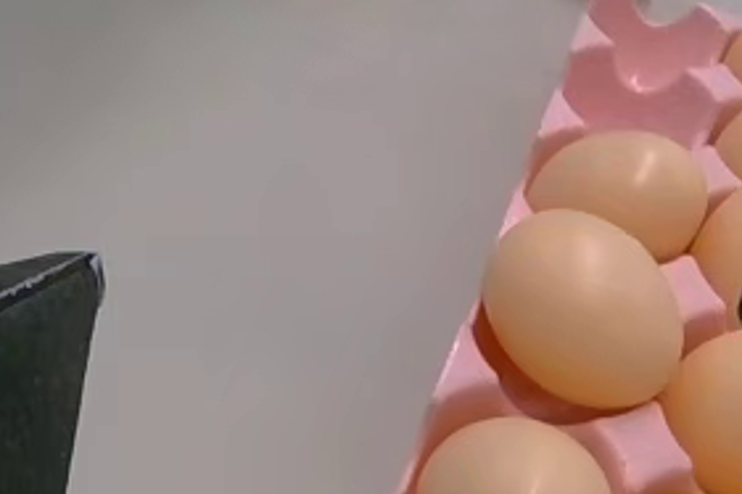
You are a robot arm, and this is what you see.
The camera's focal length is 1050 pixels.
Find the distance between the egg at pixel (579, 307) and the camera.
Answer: 229 millimeters
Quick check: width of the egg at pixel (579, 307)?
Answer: 47 millimeters
